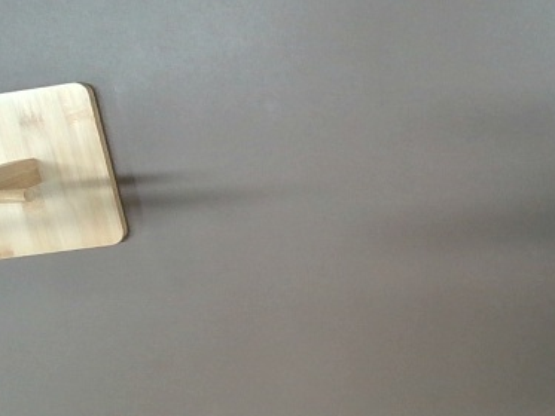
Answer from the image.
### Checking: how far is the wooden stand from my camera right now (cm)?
About 56.4cm

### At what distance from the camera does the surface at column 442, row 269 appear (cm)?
About 57.8cm

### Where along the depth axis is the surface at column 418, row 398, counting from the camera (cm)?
About 61.6cm

